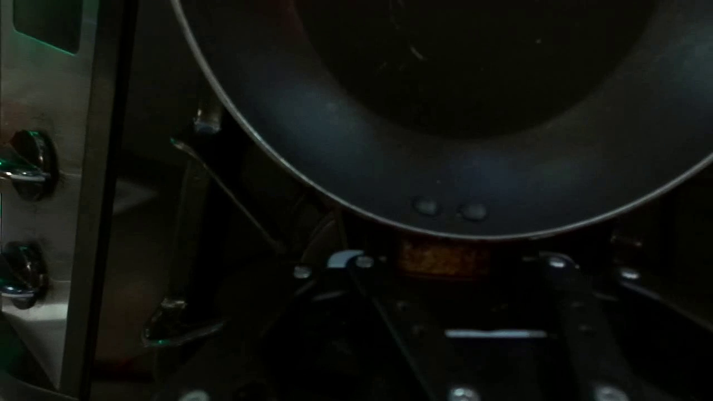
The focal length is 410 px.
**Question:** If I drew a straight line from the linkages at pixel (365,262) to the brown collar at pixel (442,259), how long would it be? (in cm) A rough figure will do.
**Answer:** Roughly 3 centimeters

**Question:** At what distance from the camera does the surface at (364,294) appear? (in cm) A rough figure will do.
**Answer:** Roughly 11 centimeters

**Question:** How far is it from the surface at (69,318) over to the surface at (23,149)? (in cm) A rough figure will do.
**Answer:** Roughly 11 centimeters

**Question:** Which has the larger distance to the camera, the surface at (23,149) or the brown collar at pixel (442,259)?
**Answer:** The surface at (23,149)

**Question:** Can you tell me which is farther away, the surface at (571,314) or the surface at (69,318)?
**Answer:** The surface at (69,318)

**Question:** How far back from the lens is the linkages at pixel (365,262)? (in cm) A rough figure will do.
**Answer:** Roughly 12 centimeters

